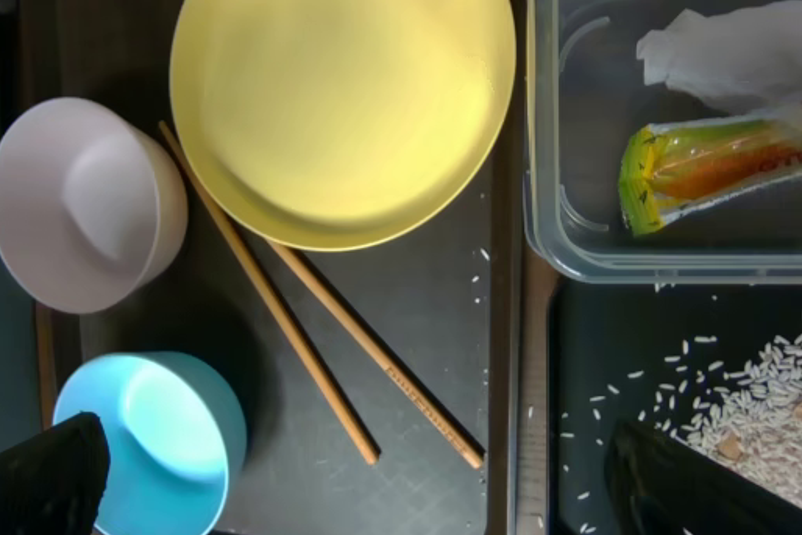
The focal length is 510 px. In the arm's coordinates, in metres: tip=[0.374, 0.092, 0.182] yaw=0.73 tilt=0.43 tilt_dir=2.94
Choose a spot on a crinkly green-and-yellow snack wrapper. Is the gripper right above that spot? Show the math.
Crinkly green-and-yellow snack wrapper: at (695, 162)
Going straight down, the gripper lands at: (443, 310)
Error right in the picture ≈ 0.109 m
Error up in the picture ≈ 0.073 m
Picture right, in the arm's axes = (cos(yaw), sin(yaw)) = (cos(0.73), sin(0.73)) = (0.745, 0.667)
Picture up, in the arm's axes = (-sin(yaw), cos(yaw)) = (-0.667, 0.745)
Move = error right × picture right + error up × picture up = 0.109 × (0.745, 0.667) + 0.073 × (-0.667, 0.745) = (0.033, 0.127) m
Goal = tip + move = (0.374, 0.092) + (0.033, 0.127) = (0.407, 0.219) m
Length of the move = √(0.033² + 0.127²) = 0.131 m
Lined up (within 0.02 m)? 0.131 ≥ 0.02, so no
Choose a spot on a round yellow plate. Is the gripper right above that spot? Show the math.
Round yellow plate: at (342, 91)
Going straight down, the gripper lands at: (443, 310)
Error right in the picture ≈ -0.056 m
Error up in the picture ≈ 0.119 m
Picture right, in the arm's axes = (cos(yaw), sin(yaw)) = (cos(0.73), sin(0.73)) = (0.745, 0.667)
Picture up, in the arm's axes = (-sin(yaw), cos(yaw)) = (-0.667, 0.745)
Move = error right × picture right + error up × picture up = -0.056 × (0.745, 0.667) + 0.119 × (-0.667, 0.745) = (-0.121, 0.051) m
Goal = tip + move = (0.374, 0.092) + (-0.121, 0.051) = (0.253, 0.143) m
Length of the move = √((-0.121)² + 0.051²) = 0.131 m
Lined up (within 0.02 m)? 0.131 ≥ 0.02, so no
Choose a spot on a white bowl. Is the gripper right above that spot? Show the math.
White bowl: at (85, 197)
Going straight down, the gripper lands at: (443, 310)
Error right in the picture ≈ -0.232 m
Error up in the picture ≈ 0.064 m
Picture right, in the arm's axes = (cos(yaw), sin(yaw)) = (cos(0.73), sin(0.73)) = (0.745, 0.667)
Picture up, in the arm's axes = (-sin(yaw), cos(yaw)) = (-0.667, 0.745)
Move = error right × picture right + error up × picture up = -0.232 × (0.745, 0.667) + 0.064 × (-0.667, 0.745) = (-0.216, -0.107) m
Goal = tip + move = (0.374, 0.092) + (-0.216, -0.107) = (0.158, -0.015) m
Length of the move = √((-0.216)² + (-0.107)²) = 0.241 m
Lined up (within 0.02 m)? 0.241 ≥ 0.02, so no
